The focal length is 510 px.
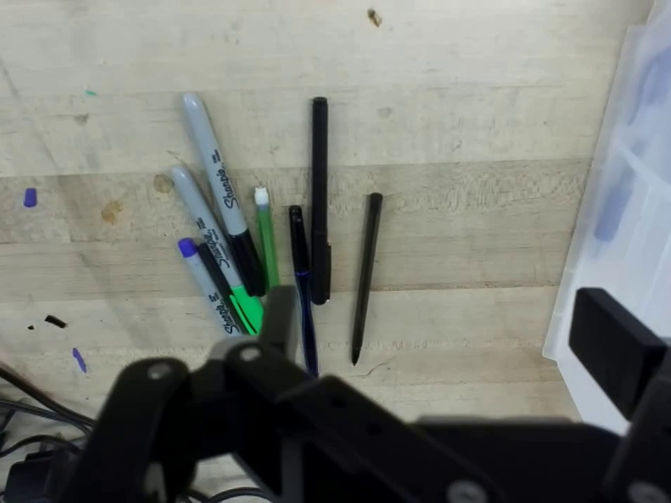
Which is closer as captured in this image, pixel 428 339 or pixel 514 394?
pixel 428 339

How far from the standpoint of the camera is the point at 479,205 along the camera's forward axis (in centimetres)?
31.6

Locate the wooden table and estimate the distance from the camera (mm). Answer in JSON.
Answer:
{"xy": [470, 223], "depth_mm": 323}

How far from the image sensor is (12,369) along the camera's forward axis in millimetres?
391

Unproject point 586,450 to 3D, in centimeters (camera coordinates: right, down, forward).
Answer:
(4.4, 3.5, 8.9)

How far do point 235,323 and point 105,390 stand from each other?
13.4 cm

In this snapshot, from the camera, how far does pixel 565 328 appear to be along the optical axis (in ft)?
1.18

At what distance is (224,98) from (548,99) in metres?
0.18

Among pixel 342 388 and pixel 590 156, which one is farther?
pixel 590 156

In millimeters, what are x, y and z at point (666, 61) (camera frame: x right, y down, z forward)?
(153, -88, 236)

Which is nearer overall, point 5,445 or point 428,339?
point 428,339

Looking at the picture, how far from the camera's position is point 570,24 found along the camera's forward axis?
0.26 metres

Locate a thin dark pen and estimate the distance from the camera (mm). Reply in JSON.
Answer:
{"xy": [368, 273], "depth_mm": 337}

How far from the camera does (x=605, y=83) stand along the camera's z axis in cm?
27.7

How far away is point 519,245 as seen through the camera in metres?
0.33

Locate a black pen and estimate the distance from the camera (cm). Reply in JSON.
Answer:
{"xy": [319, 188], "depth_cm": 30.2}

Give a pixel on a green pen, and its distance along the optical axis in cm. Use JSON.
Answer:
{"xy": [267, 237], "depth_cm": 31.8}

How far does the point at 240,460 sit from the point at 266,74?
0.21 m

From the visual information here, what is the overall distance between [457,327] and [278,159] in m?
0.18

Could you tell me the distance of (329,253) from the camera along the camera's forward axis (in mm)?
326

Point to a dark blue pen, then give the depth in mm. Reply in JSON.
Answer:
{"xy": [302, 273], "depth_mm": 328}

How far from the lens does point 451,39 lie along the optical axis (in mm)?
265
